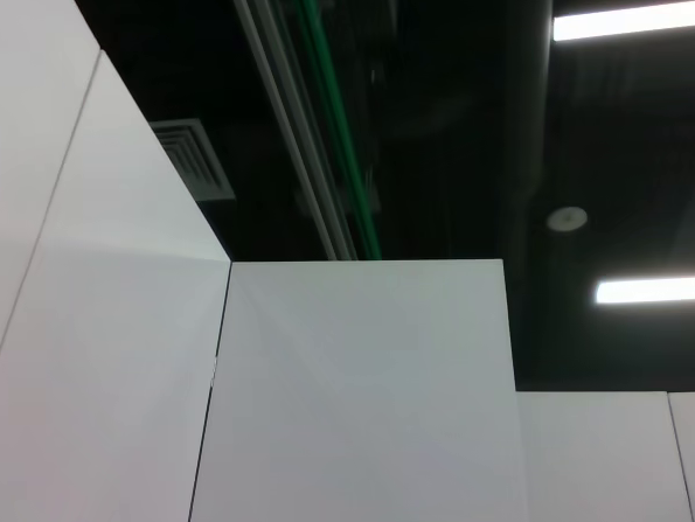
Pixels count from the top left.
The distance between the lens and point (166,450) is 0.8 m.
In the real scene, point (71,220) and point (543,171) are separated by 3.2 m, point to point.
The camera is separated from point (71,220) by 0.6 m.
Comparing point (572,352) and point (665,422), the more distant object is point (572,352).
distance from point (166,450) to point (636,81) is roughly 2.9 m
